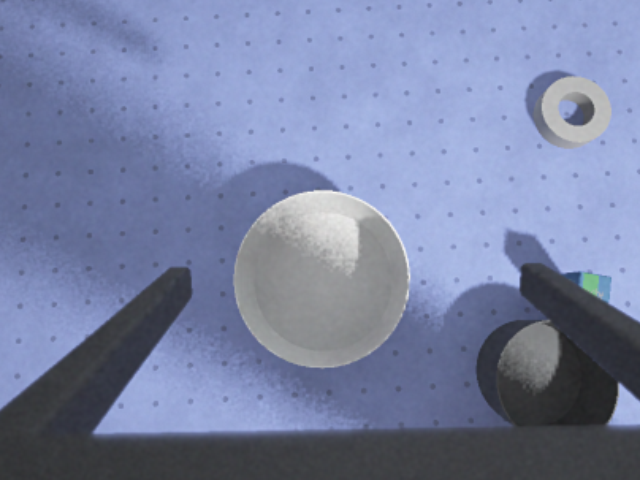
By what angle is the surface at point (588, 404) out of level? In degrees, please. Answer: 88
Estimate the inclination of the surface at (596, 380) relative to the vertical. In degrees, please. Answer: 2
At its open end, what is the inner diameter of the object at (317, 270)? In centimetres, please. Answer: 13.0
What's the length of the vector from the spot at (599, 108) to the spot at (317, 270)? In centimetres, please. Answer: 28.7
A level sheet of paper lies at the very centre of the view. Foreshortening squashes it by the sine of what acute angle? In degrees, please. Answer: 83
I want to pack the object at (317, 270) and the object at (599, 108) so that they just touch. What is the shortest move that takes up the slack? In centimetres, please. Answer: 17.4
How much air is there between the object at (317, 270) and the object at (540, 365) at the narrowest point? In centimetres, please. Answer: 7.9
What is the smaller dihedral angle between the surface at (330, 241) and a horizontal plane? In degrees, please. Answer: 0
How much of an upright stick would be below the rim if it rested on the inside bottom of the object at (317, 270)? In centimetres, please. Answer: 5.8
